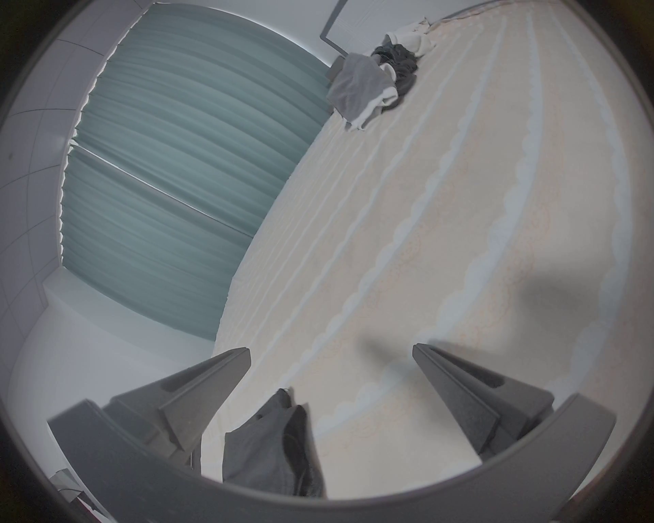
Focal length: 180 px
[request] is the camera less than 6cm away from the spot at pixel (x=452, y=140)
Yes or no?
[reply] No.
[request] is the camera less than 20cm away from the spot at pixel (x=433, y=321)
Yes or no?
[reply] Yes.
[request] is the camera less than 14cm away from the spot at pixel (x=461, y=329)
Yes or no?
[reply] Yes.
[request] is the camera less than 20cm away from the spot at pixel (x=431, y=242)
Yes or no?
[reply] Yes.
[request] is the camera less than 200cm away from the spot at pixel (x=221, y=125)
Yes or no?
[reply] Yes.
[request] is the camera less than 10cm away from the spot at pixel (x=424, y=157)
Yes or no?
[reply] No.
